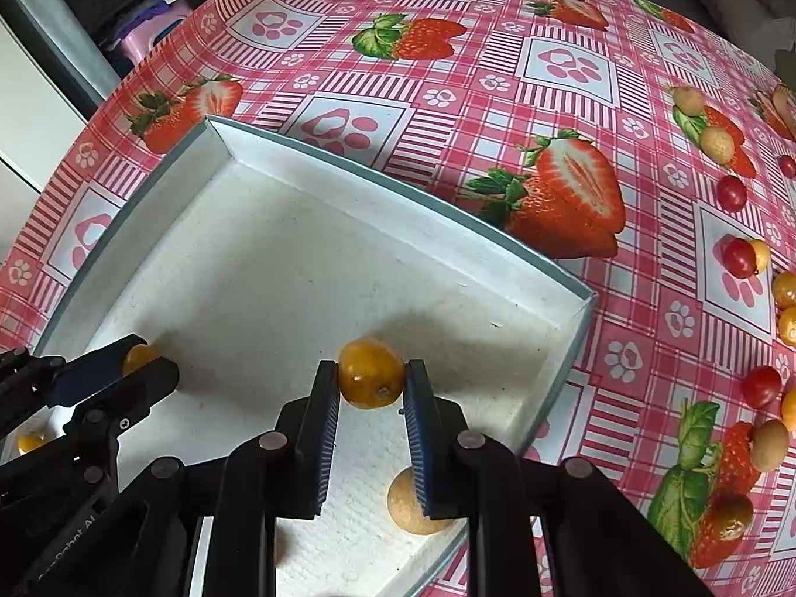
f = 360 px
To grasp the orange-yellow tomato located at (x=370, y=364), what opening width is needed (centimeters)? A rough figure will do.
2 cm.

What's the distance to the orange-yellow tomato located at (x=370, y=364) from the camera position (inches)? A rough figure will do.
4 in.

